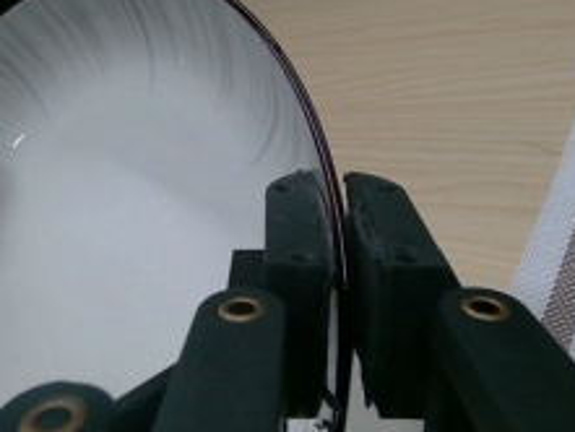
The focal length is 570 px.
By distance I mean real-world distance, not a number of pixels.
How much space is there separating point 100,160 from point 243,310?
0.126 metres

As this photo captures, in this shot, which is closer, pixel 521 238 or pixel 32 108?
pixel 32 108

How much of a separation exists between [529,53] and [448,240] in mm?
154

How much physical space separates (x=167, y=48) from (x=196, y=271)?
0.218ft

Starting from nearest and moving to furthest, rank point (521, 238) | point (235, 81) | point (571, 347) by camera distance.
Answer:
point (235, 81) < point (571, 347) < point (521, 238)

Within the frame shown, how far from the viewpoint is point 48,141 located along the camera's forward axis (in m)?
0.188

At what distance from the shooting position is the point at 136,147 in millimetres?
176

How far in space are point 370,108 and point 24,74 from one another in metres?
0.224

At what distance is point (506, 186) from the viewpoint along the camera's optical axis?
259 millimetres

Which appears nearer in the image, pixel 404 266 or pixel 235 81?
pixel 404 266

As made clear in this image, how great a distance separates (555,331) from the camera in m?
0.198

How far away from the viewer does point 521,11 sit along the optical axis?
37.5 cm

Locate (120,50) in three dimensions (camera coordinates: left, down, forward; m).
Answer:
(0.052, -0.052, 0.173)

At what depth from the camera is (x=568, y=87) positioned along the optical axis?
0.294 meters

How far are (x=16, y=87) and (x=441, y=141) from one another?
0.209m

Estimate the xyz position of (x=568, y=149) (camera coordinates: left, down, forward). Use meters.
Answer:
(-0.130, -0.031, 0.261)

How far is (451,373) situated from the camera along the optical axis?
0.068 metres

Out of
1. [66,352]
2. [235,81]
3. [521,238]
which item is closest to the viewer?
[235,81]

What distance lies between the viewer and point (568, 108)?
0.927 feet

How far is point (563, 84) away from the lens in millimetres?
299

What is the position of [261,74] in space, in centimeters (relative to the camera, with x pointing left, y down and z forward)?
(0.6, -3.5, 13.7)

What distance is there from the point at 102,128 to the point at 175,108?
3.0 cm

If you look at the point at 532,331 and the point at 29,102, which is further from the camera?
the point at 29,102
